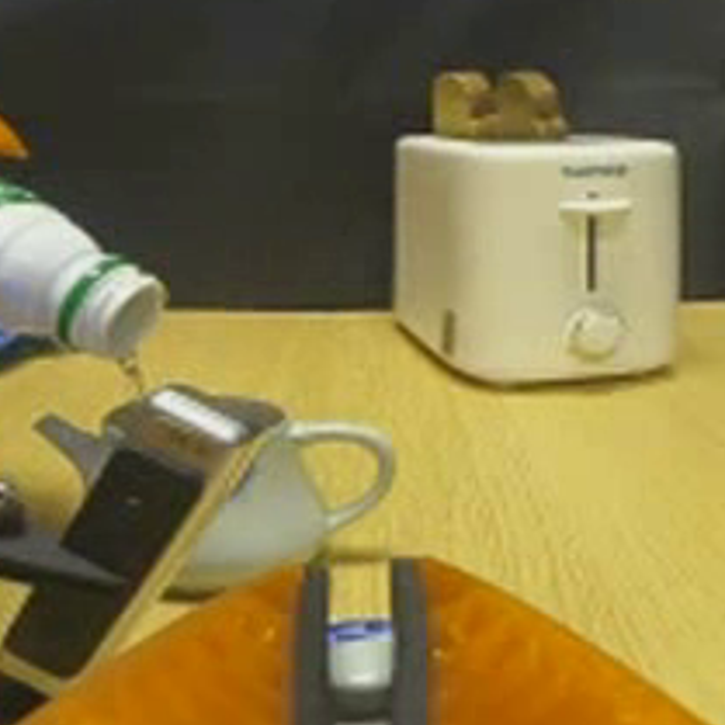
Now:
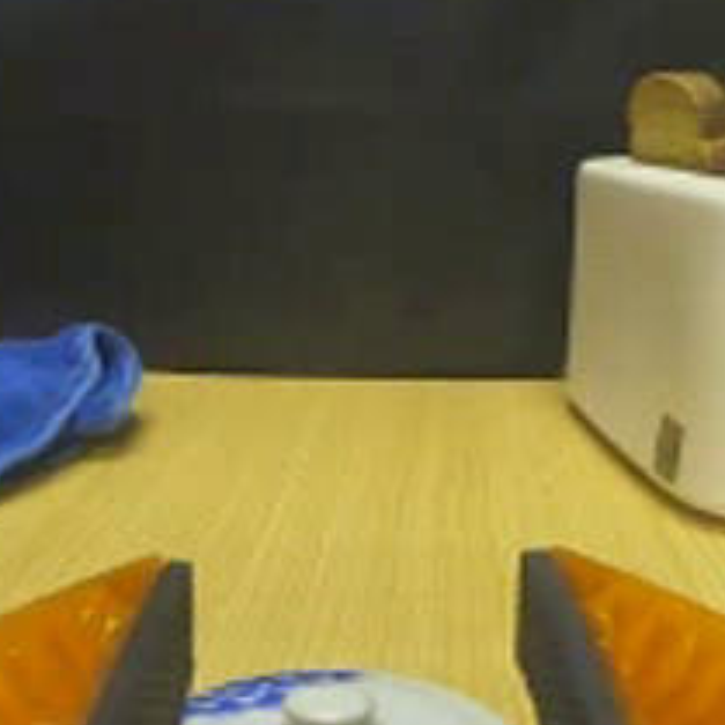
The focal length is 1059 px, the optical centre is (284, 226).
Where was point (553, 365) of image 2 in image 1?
[385, 296]
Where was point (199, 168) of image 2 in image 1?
[112, 148]
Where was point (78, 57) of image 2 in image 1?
[21, 65]
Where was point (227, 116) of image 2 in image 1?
[133, 109]
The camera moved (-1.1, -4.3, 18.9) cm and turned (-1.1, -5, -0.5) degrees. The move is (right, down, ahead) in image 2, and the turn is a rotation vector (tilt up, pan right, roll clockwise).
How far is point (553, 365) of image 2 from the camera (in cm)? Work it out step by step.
Same point in image 1: (385, 296)
Lens distortion: too large to triangulate
Estimated depth ~ 60.3 cm
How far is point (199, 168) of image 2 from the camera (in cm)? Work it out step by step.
Same point in image 1: (112, 148)
Lens distortion: too large to triangulate
Estimated depth ~ 58.9 cm
